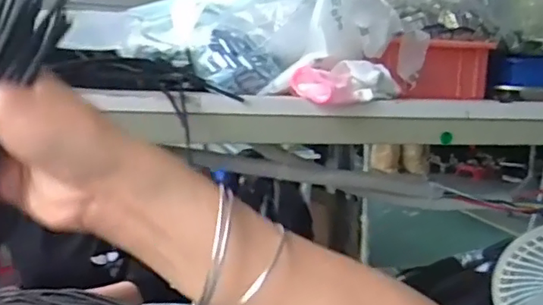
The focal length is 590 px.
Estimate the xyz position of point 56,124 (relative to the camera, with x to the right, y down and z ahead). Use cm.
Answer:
(-10.4, -1.3, 28.6)

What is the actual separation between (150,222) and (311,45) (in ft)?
1.34

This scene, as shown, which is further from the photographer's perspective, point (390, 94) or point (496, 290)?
point (496, 290)

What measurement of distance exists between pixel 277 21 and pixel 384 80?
0.13 m

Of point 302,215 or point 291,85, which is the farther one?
point 302,215

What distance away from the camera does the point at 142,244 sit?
30.4 cm

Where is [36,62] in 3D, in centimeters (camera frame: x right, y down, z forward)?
(-12.2, -4.7, 30.7)

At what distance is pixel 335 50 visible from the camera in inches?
25.45

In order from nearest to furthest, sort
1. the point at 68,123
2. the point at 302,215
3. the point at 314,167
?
the point at 68,123 < the point at 314,167 < the point at 302,215

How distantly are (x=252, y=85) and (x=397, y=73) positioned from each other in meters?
0.17

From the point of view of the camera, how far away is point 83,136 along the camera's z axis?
287 millimetres

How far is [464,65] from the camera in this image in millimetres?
710

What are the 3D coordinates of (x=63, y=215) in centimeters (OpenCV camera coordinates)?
(-10.6, 3.2, 30.3)

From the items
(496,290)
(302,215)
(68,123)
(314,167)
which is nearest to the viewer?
(68,123)

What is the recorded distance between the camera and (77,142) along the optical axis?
0.943ft

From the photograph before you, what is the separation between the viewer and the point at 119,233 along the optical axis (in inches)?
11.99

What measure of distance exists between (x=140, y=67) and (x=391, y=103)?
26.5cm

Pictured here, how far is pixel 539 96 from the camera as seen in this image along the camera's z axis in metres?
0.84

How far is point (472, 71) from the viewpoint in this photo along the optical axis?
28.19 inches

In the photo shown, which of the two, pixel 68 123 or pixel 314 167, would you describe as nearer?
pixel 68 123

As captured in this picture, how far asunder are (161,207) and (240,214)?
3.9 centimetres

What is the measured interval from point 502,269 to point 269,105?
0.49 m

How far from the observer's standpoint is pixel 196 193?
0.30 m
